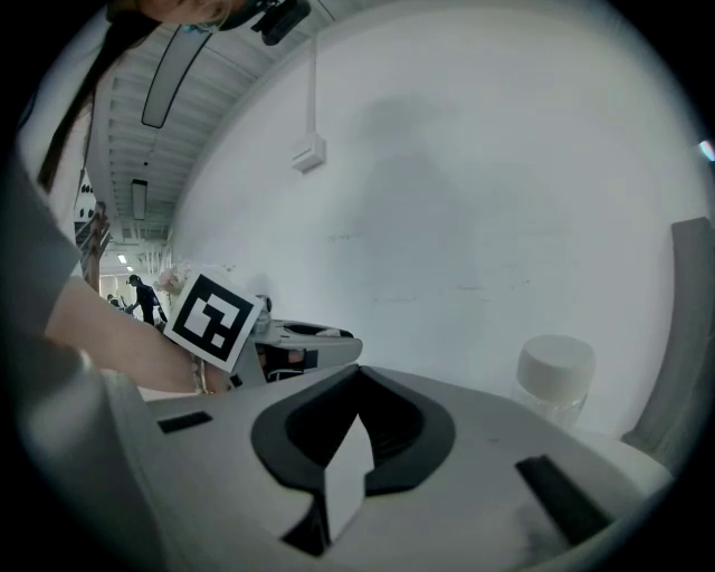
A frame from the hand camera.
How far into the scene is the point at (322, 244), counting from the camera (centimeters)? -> 41.6
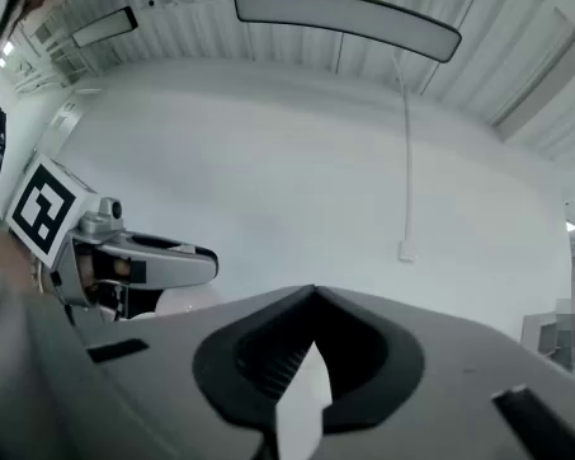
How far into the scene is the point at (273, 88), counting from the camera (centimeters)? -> 112.5
